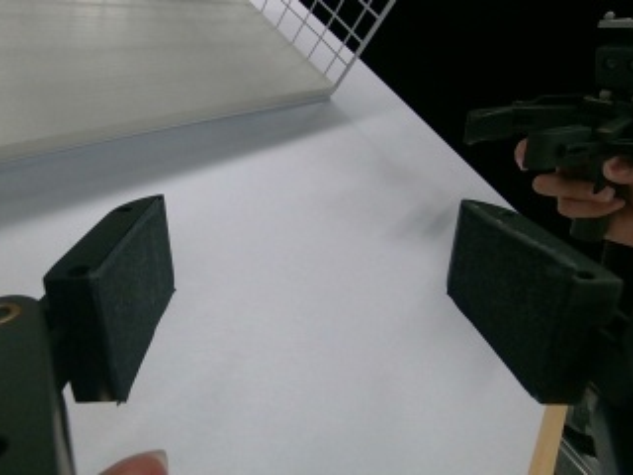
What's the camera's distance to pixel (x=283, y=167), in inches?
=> Roughly 13.1 in from the viewpoint.
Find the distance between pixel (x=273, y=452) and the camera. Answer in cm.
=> Roughly 19.5 cm.
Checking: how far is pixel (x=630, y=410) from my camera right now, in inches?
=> 2.7 in.
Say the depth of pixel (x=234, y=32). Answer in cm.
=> Roughly 39.5 cm from the viewpoint.
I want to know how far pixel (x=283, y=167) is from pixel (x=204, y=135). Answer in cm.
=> roughly 6.5 cm
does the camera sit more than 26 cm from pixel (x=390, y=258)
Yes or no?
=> Yes.
